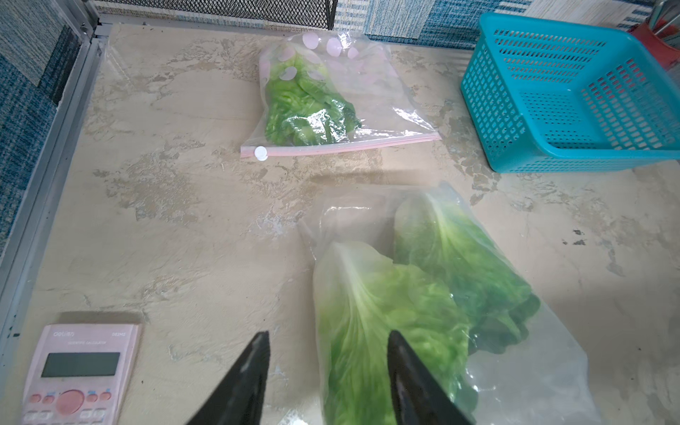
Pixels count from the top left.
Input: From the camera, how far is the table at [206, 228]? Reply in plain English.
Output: The camera is separated from the table at [206, 228] by 11.7 inches.
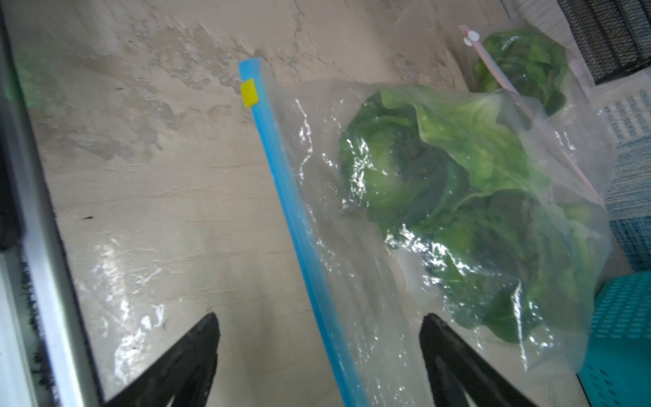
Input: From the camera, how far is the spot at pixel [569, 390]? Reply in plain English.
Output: The camera is separated from the spot at pixel [569, 390] by 11.1 inches.
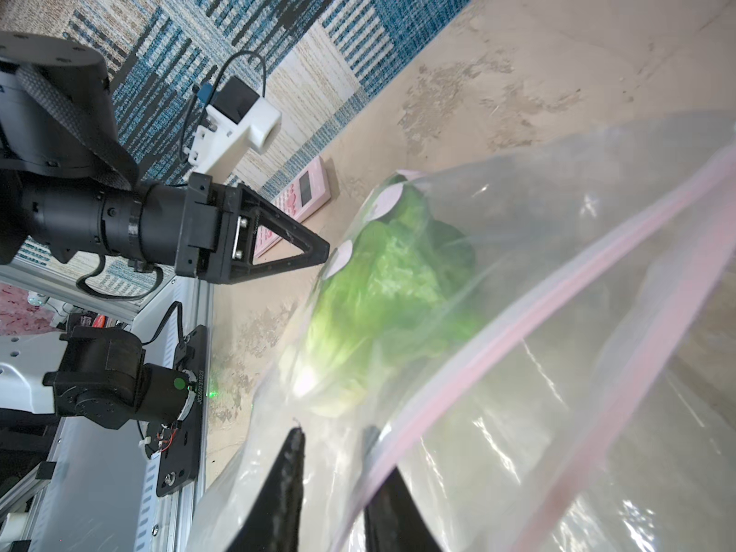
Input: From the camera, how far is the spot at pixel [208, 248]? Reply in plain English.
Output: The camera is separated from the spot at pixel [208, 248] by 7.5 inches.
